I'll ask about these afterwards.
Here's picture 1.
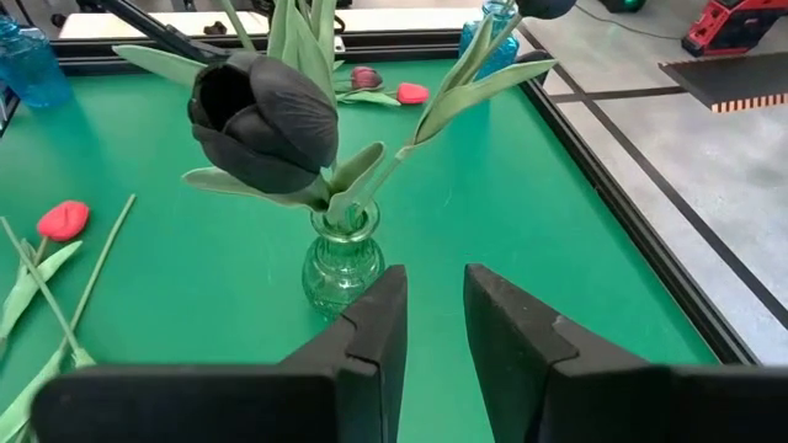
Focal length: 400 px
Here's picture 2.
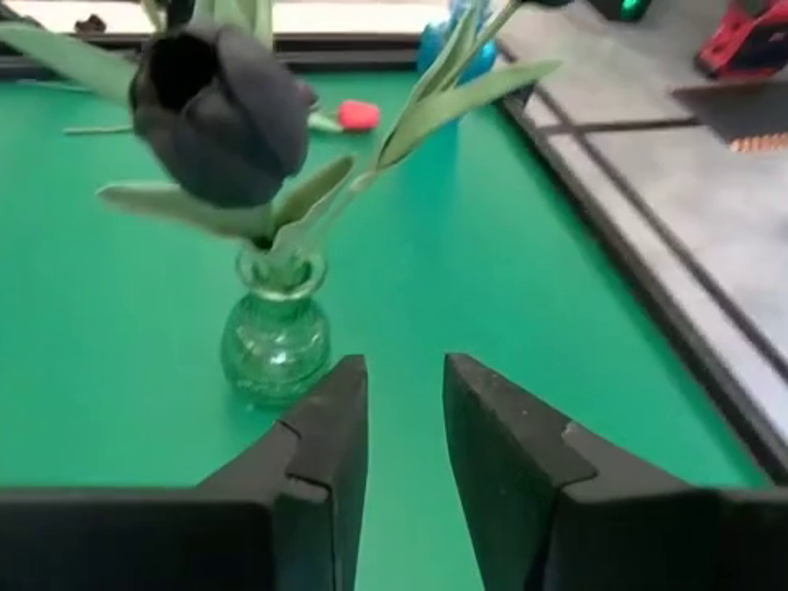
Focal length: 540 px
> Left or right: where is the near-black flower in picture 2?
Left.
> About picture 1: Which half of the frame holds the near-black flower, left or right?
Left.
